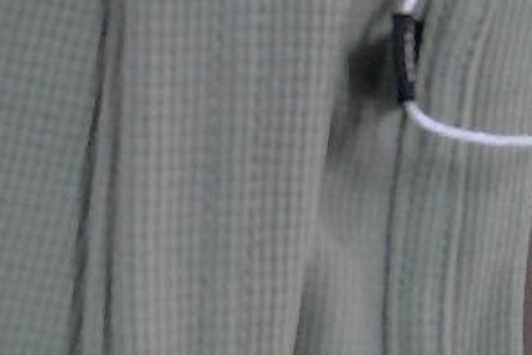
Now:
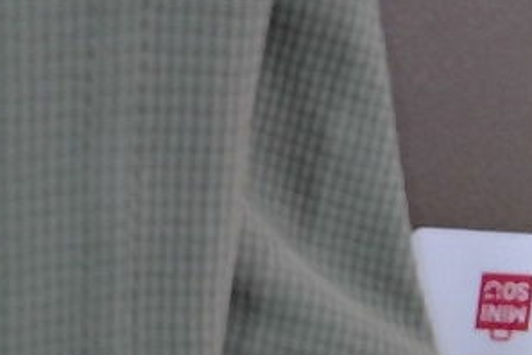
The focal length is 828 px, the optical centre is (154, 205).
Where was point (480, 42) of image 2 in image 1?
out of view
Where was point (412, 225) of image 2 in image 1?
out of view
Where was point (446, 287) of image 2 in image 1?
out of view
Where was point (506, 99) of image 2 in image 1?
out of view
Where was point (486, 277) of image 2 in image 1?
out of view
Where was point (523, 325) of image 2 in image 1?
out of view
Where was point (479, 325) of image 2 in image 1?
out of view
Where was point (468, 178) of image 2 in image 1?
out of view
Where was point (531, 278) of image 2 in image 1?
out of view
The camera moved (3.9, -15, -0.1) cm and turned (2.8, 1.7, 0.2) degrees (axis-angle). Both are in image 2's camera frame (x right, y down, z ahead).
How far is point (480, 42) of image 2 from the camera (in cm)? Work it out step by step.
Match in image 1: out of view, so can't triangulate
Depth by eye ≈ 14.3 cm
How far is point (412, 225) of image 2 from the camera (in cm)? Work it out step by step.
Match in image 1: out of view, so can't triangulate
Depth by eye ≈ 14.4 cm
